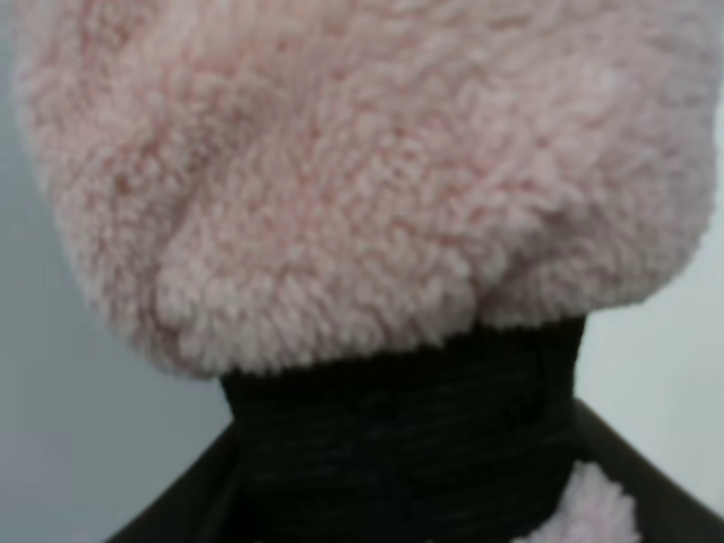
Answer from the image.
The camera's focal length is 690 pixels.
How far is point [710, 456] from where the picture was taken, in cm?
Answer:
32.9 cm
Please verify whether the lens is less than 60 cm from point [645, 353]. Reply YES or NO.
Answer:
YES
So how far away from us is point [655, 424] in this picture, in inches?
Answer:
13.6 in
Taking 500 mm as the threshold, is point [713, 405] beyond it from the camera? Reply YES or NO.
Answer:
NO
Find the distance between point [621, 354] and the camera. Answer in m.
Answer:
0.365 m
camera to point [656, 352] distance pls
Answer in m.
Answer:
0.356 m
